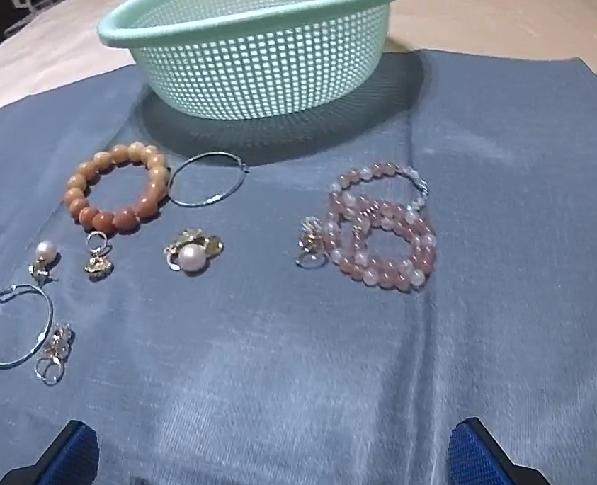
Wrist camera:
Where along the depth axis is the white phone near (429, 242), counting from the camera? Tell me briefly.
There isn't a white phone in this view.
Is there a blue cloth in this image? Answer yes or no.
Yes
